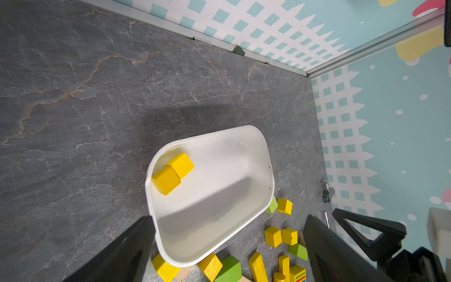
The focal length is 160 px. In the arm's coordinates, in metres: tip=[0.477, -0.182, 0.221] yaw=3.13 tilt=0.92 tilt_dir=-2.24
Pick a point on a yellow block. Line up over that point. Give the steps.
Yellow block: pixel (182, 165)
Going straight down, the gripper lands at: (147, 194)
Offset right in the picture ≈ 0.042 m
Offset up in the picture ≈ 0.042 m
Picture right, in the arm's axes = (cos(yaw), sin(yaw)) = (cos(3.13), sin(3.13)) = (-1.000, 0.012)
Picture up, in the arm's axes = (-sin(yaw), cos(yaw)) = (-0.012, -1.000)
Move = offset right × picture right + offset up × picture up = 0.042 × (-1.000, 0.012) + 0.042 × (-0.012, -1.000) = (-0.043, -0.041) m
New position = tip + move = (0.477, -0.182) + (-0.043, -0.041) = (0.434, -0.223) m
Distance to move = √((-0.043)² + (-0.041)²) = 0.059 m
Already lined up (within 0.02 m)? 0.059 ≥ 0.02, so no
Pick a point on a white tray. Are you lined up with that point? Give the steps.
White tray: pixel (224, 193)
Going straight down, the gripper lands at: (147, 194)
Offset right in the picture ≈ 0.149 m
Offset up in the picture ≈ -0.008 m
Picture right, in the arm's axes = (cos(yaw), sin(yaw)) = (cos(3.13), sin(3.13)) = (-1.000, 0.012)
Picture up, in the arm's axes = (-sin(yaw), cos(yaw)) = (-0.012, -1.000)
Move = offset right × picture right + offset up × picture up = 0.149 × (-1.000, 0.012) + (-0.008) × (-0.012, -1.000) = (-0.149, 0.010) m
New position = tip + move = (0.477, -0.182) + (-0.149, 0.010) = (0.328, -0.172) m
Distance to move = √((-0.149)² + 0.010²) = 0.149 m
Lined up (within 0.02 m)? 0.149 ≥ 0.02, so no
